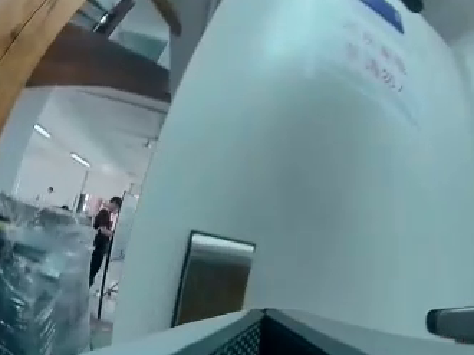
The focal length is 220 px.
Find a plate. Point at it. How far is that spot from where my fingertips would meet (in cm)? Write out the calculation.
Where the fingertips would meet: at (268, 307), depth ≈ 11.0 cm
Plate: at (214, 280), depth ≈ 20.7 cm
Forward = object depth − fingertip depth = 20.7 − 11.0 = 9.7 cm
Right of the fingertips ≈ -4.7 cm
Down from the fingertips ≈ 1.9 cm
Total distance = √(forward² + right² + down²) = √(9.7² + (-4.7)² + 1.9²) = 10.9 cm
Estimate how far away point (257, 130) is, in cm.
24.5
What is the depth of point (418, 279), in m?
0.319
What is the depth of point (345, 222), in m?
0.273
